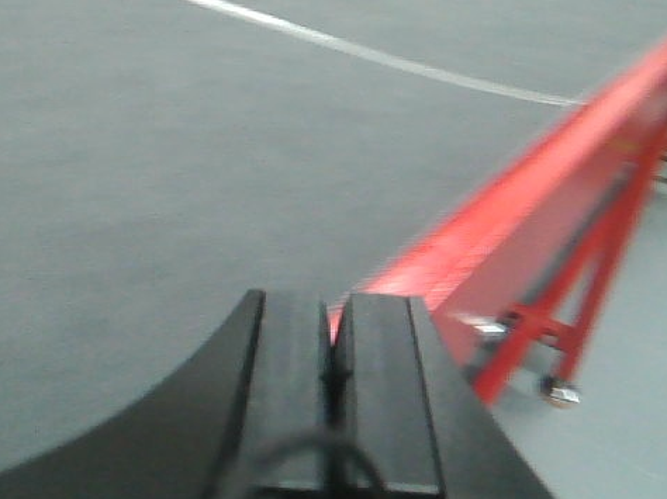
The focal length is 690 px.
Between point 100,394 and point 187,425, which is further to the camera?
point 100,394

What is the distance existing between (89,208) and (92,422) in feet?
0.506

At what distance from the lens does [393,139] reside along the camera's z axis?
1.700ft

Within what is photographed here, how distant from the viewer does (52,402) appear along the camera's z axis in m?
0.267

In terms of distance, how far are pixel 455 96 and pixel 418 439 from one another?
56.3 centimetres

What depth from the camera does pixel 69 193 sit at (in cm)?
39.3

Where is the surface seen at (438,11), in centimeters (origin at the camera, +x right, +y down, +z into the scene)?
(13.7, -30.9, 88.7)

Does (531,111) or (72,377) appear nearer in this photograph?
(72,377)

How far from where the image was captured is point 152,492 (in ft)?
0.222

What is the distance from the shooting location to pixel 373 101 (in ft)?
1.913

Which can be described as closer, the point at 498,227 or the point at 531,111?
the point at 498,227

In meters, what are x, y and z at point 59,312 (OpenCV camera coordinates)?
(-0.120, 0.028, 0.307)

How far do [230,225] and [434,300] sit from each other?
0.398 ft

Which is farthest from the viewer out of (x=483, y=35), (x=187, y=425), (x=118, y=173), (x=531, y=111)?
(x=483, y=35)

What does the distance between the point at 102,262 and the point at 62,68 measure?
28.7 centimetres

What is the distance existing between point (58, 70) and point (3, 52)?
0.063m

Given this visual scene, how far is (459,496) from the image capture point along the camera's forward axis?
0.247 feet

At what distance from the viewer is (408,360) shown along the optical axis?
10.4cm

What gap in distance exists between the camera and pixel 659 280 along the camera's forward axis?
1.923 meters

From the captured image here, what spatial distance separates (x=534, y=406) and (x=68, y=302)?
1.294 metres

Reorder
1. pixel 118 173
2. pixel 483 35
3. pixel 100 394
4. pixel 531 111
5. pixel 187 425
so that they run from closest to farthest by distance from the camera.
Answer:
pixel 187 425 → pixel 100 394 → pixel 118 173 → pixel 531 111 → pixel 483 35

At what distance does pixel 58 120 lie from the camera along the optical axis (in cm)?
47.5

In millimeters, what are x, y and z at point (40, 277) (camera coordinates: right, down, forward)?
(-137, 13, 326)
